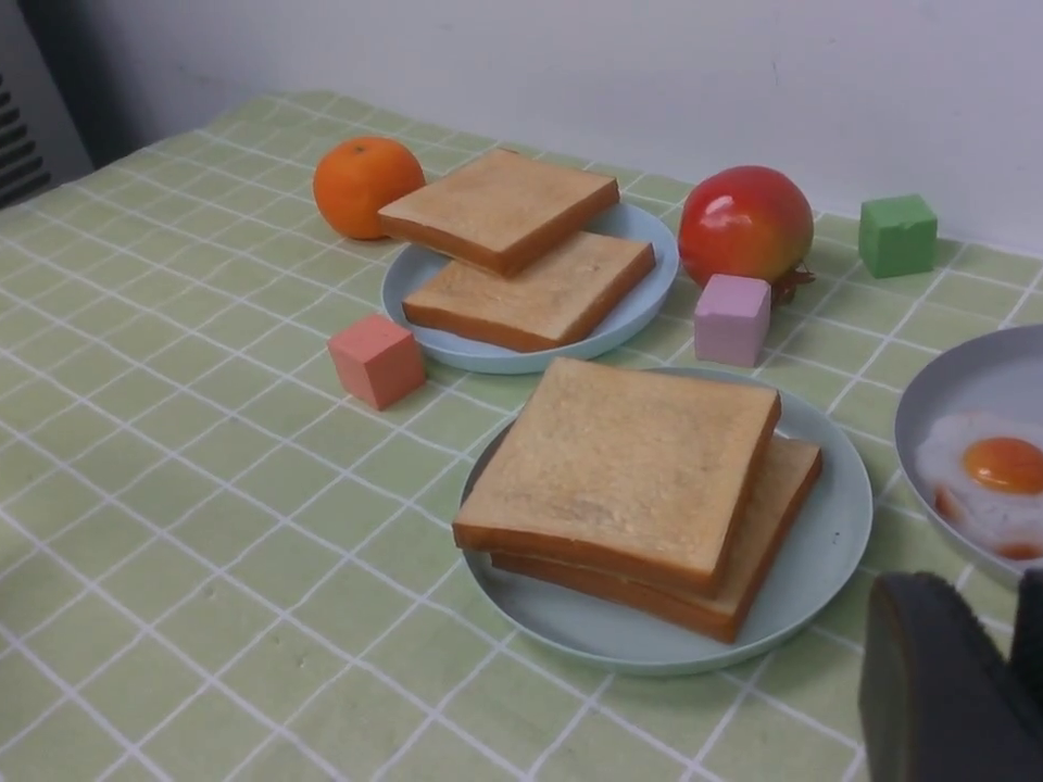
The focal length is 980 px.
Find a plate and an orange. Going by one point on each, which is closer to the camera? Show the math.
Plate: pixel (588, 628), depth ≈ 41.6 cm
Orange: pixel (366, 175), depth ≈ 67.1 cm
Depths: 41.6 < 67.1
Closer to the camera: plate
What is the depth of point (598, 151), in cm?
76.1
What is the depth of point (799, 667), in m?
0.391
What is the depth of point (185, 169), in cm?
83.8
